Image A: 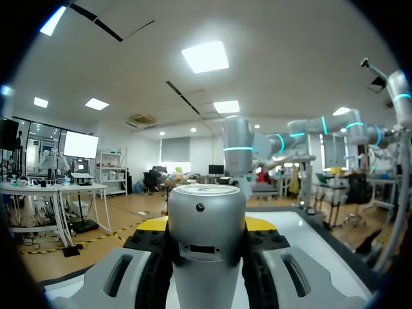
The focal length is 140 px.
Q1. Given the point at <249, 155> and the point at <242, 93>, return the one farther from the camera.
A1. The point at <242, 93>.

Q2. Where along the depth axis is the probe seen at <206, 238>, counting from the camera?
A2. 0.07 metres.

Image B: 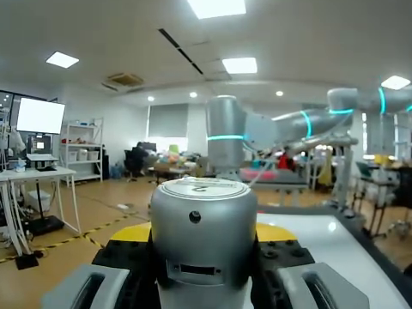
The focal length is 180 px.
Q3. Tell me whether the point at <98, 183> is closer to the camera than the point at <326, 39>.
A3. Nope.

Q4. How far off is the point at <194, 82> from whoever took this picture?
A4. 4.13 metres.

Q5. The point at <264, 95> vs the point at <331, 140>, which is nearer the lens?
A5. The point at <331, 140>.

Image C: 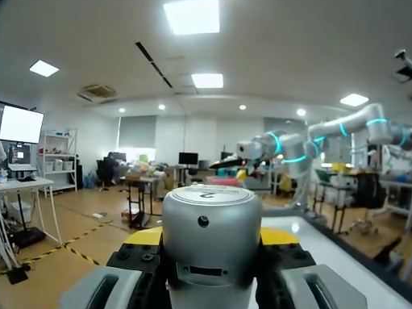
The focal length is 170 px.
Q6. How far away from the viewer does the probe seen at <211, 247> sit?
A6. 0.07 metres.

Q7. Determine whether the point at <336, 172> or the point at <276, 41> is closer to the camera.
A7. The point at <276, 41>.

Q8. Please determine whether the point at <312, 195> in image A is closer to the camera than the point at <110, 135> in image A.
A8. Yep.

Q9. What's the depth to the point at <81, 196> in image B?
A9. 2.75 metres.

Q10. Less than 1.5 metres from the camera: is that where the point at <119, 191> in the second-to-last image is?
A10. Nope.

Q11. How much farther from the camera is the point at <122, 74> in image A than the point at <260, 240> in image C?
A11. 1.64 metres.

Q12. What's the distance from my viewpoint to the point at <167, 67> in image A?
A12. 1.81 metres.

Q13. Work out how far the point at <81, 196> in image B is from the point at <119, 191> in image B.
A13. 0.93 metres.

